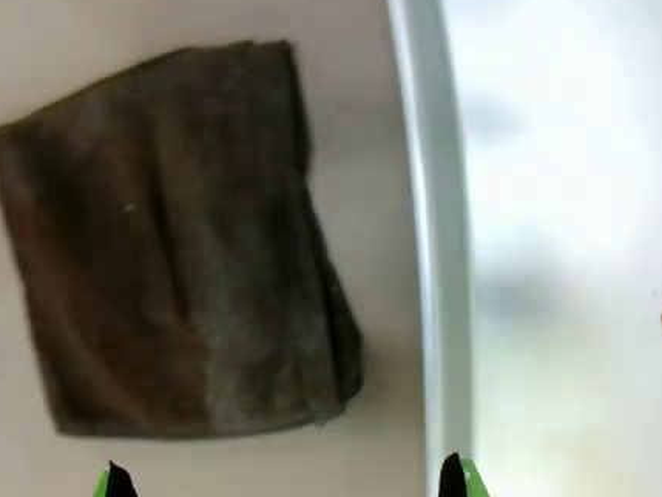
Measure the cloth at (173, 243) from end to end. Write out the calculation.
True span ≈ 17.1 cm
Endpoints: (131, 67), (221, 438)
Apparent span = sqrt((221 - 131)^2 + (438 - 67)^2) = 382 px
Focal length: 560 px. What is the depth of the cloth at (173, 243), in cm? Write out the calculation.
Distance = focal length * true span / apparent span = 560 * 17.1 / 382 = 25.1 cm
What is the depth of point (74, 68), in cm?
24.4
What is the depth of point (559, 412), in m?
0.202
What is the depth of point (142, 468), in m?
0.285
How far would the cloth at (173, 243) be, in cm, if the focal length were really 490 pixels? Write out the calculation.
Distance = focal length * true span / apparent span = 490 * 17.1 / 382 = 21.9 cm
